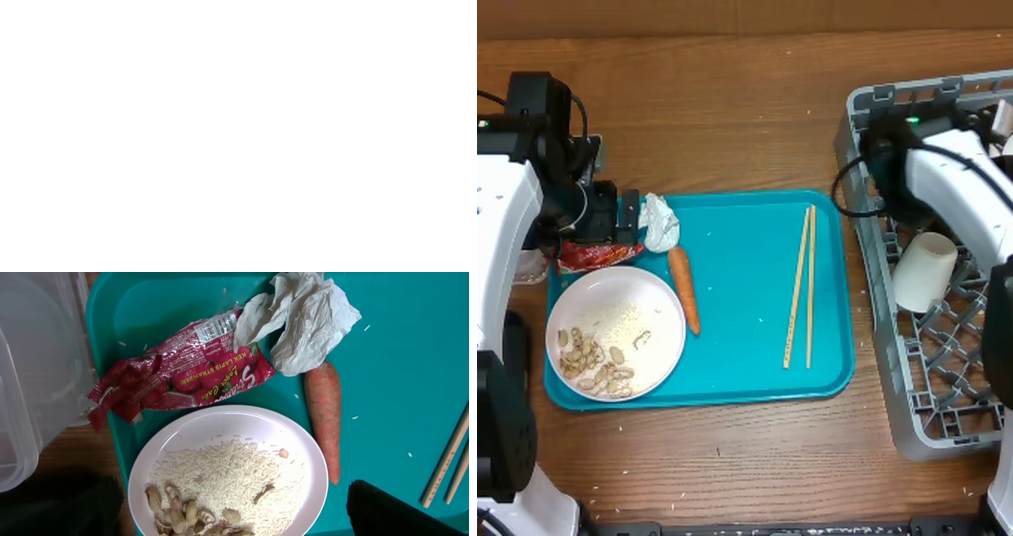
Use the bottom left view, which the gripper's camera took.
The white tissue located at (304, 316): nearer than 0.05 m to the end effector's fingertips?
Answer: no
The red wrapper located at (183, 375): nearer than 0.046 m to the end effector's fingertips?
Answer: no
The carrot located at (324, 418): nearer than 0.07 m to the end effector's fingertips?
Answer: no
